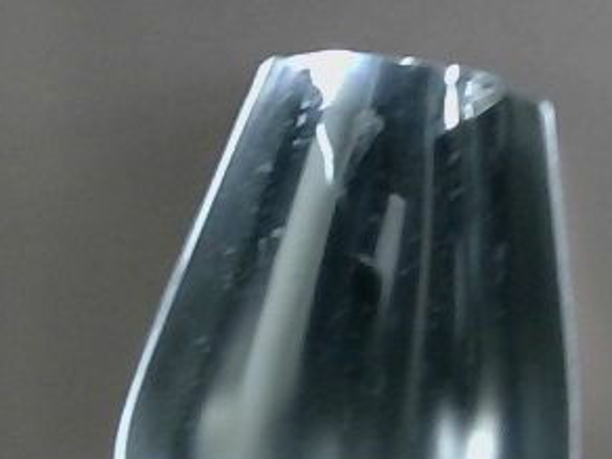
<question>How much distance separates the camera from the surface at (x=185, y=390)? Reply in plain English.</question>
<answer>Estimated at 24.0 cm.</answer>
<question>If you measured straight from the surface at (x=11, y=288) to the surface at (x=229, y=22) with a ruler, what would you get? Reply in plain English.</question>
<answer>That's roughly 8.9 cm.</answer>
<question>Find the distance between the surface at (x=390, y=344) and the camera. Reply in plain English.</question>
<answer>I'd say 23.9 cm.</answer>
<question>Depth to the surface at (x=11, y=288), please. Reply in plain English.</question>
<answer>The camera is 25.8 cm from the surface at (x=11, y=288).</answer>
